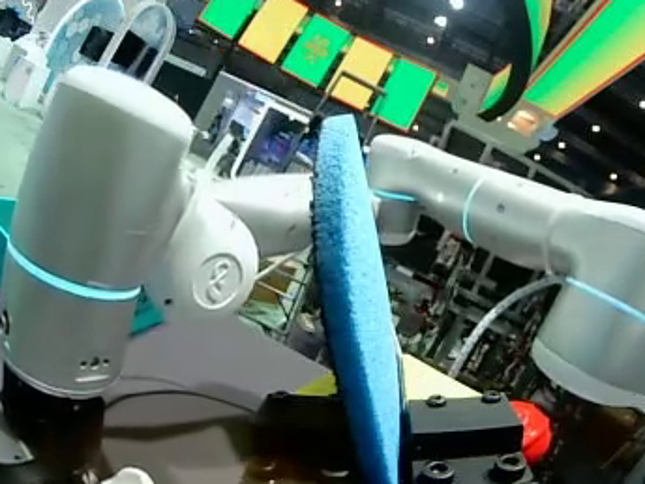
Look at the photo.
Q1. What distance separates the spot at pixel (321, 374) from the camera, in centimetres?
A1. 98.9cm.

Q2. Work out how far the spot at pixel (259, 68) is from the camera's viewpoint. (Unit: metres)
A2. 6.978m.

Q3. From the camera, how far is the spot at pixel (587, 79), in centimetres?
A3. 437.8cm.

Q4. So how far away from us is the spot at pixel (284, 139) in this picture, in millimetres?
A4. 6958mm.

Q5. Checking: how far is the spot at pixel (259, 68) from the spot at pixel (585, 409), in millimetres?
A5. 7254mm.

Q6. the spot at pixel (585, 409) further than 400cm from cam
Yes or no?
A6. No.

